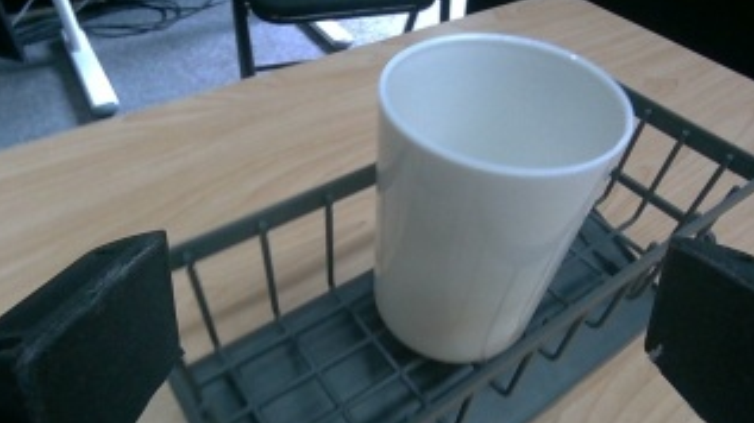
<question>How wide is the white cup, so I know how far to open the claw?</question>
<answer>Approximately 6.5 cm</answer>
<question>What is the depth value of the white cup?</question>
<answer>Approximately 19.4 cm</answer>
